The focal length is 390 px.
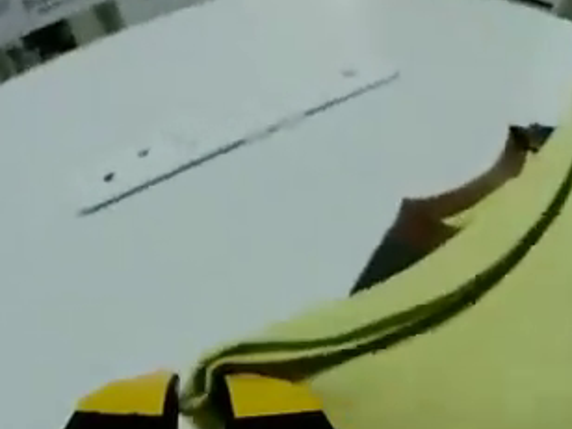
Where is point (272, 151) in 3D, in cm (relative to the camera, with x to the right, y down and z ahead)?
(-0.9, -4.1, 25.8)

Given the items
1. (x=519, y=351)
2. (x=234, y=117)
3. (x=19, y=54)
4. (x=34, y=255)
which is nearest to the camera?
(x=519, y=351)

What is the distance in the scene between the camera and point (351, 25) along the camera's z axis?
469 millimetres

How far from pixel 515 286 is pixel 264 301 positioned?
0.114 meters

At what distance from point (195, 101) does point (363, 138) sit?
164mm

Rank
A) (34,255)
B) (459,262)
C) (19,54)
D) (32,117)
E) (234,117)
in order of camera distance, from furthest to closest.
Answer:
(19,54)
(32,117)
(234,117)
(34,255)
(459,262)

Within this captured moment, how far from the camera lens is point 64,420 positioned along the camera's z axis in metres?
0.126

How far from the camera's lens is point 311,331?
0.139 metres

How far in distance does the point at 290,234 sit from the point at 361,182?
5.5cm

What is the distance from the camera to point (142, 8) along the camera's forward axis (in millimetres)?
1831

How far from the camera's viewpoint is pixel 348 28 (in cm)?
45.5

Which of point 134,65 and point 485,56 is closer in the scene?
point 485,56

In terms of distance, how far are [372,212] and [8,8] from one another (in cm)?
215.8

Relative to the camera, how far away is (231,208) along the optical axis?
21.9cm

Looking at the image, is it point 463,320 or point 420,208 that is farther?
point 420,208

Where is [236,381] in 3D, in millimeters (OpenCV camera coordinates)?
(-12, 47, 105)

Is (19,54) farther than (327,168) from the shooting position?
Yes

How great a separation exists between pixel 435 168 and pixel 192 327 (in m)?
0.163

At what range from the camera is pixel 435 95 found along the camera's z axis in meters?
0.295

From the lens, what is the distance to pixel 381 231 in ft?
0.632

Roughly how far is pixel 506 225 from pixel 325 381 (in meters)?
0.116

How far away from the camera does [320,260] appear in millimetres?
183

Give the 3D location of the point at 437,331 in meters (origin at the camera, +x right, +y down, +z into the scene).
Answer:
(0.061, 0.045, 0.143)
